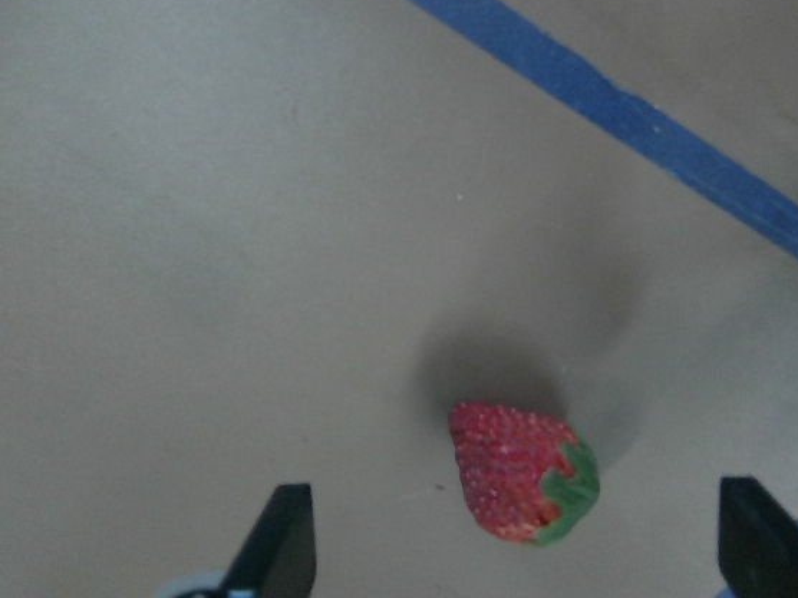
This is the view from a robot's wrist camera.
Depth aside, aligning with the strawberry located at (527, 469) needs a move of 3 mm to the right and 10 mm up.
